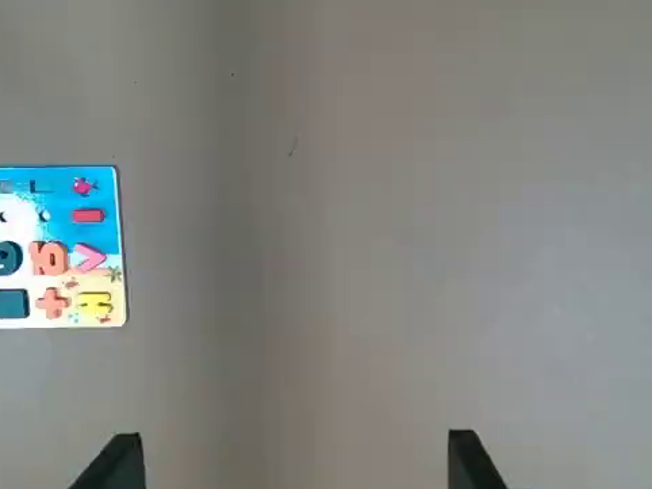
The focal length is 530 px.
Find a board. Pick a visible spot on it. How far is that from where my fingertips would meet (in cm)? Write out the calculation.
Where the fingertips would meet: at (300, 434), depth: about 15.6 cm
Board: at (10, 249), depth: about 57.4 cm
Ahead = object depth - fingertip depth = 57.4 - 15.6 = 41.8 cm
Right of the fingertips: about -34.3 cm
Down from the fingertips: about -5.5 cm
Straight-line distance = sqrt(ahead^2 + right^2 + down^2) = sqrt(41.8^2 + (-34.3)^2 + (-5.5)^2) = 54.4 cm
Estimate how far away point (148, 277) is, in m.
0.58
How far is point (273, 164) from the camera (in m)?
0.56
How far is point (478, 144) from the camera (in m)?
0.56
